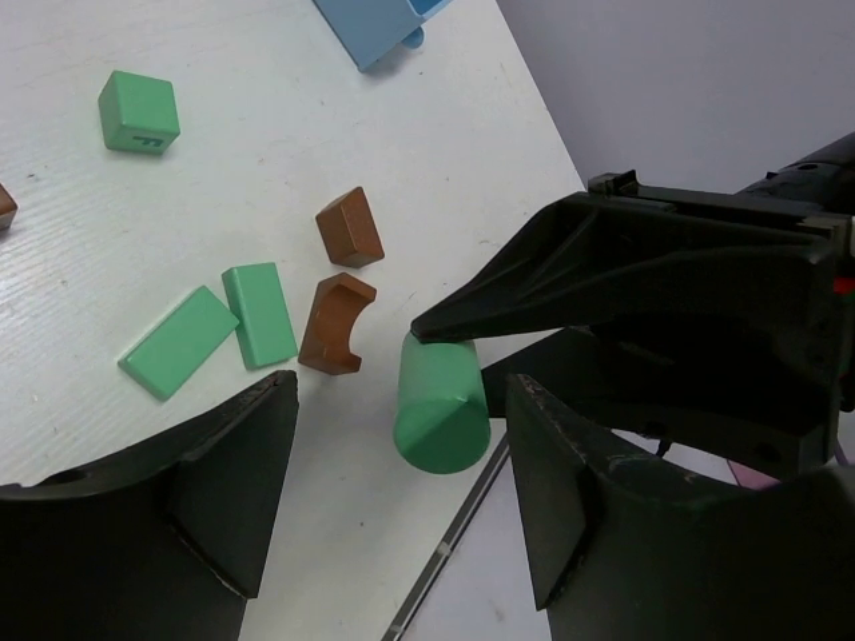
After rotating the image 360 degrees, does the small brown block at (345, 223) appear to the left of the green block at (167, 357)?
No.
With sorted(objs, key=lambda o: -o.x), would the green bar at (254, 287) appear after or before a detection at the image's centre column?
After.
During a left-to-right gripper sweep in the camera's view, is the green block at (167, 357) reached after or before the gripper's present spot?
Before.
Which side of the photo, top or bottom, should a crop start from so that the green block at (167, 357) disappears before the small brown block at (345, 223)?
Bottom.
